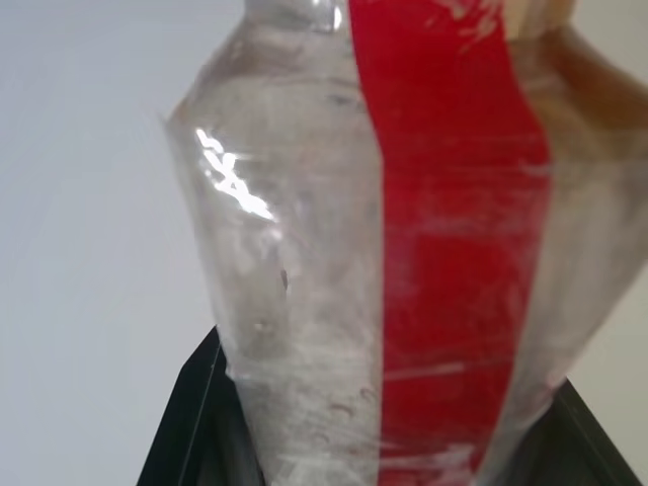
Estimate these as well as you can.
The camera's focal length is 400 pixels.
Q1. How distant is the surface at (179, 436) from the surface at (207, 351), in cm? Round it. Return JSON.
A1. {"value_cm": 2}

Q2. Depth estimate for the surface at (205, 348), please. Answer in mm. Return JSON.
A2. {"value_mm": 76}

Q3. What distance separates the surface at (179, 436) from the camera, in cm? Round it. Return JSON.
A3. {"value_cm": 6}

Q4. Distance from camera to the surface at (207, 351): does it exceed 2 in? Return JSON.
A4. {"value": true}

